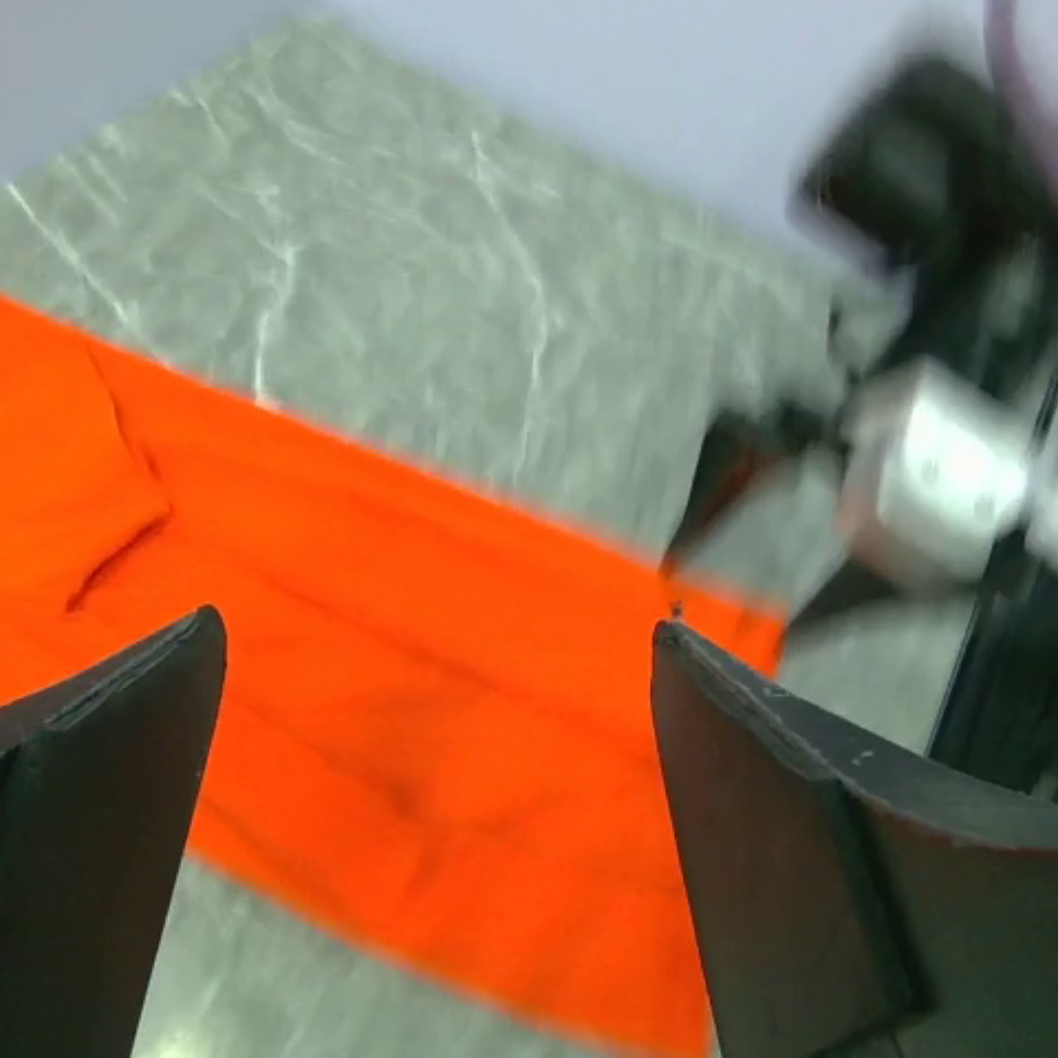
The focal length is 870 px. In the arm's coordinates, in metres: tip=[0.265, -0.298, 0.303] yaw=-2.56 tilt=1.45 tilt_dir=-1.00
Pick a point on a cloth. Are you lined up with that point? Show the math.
Cloth: at (3, 497)
Spot straight below the gripper: (373, 914)
Gap right in the picture ~ -0.217 m
Gap up in the picture ~ 0.199 m
Picture right, in the arm's axes = (cos(yaw), sin(yaw)) = (cos(-2.56), sin(-2.56)) = (-0.836, -0.549)
Picture up, in the arm's axes = (-sin(yaw), cos(yaw)) = (0.549, -0.836)
Move = gap right * picture right + gap up * picture up = -0.217 * (-0.836, -0.549) + 0.199 * (0.549, -0.836) = (0.291, -0.047) m
New position = tip + move = (0.265, -0.298) + (0.291, -0.047) = (0.556, -0.345) m
Distance to move = sqrt(0.291**2 + (-0.047)**2) = 0.295 m
Lined up (within 0.02 m)? 0.295 >= 0.02, so no
